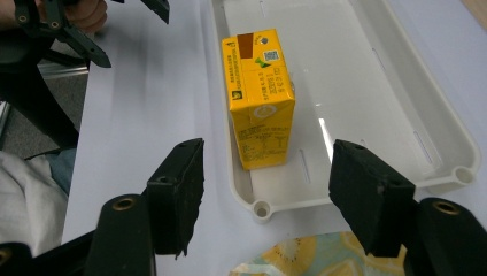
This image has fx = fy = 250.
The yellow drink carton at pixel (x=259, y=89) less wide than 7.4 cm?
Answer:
yes
